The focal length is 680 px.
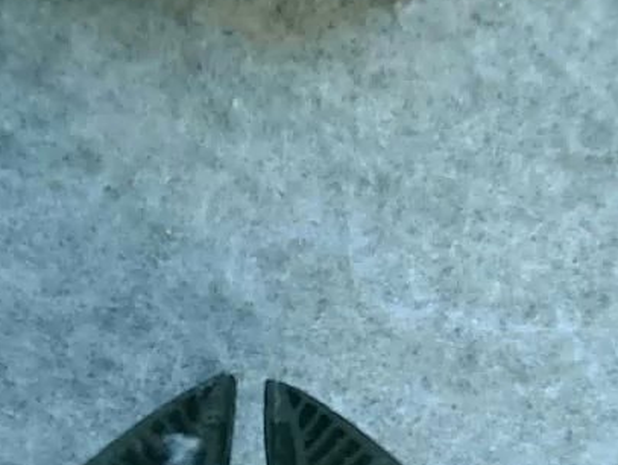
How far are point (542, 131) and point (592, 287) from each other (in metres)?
0.034

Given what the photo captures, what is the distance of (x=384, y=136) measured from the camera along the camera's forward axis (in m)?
0.142

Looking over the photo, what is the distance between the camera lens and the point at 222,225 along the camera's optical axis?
0.135 meters

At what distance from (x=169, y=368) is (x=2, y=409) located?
0.102 ft

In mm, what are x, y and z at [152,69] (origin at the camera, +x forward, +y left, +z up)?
(138, 31, 32)

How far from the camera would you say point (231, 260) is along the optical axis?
0.134m

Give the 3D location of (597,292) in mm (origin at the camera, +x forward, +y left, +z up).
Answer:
(143, -60, -13)

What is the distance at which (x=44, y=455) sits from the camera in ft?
0.409

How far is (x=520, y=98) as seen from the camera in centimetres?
14.7

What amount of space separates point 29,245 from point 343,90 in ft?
0.227

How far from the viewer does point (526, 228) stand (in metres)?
0.143

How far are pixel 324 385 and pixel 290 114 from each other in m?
0.055

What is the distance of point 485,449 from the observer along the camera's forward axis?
136mm

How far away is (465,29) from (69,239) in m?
0.092

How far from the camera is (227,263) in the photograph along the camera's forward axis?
0.440 ft

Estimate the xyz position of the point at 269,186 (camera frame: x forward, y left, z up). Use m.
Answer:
(0.138, 0.008, 0.009)

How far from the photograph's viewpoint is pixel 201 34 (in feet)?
0.462
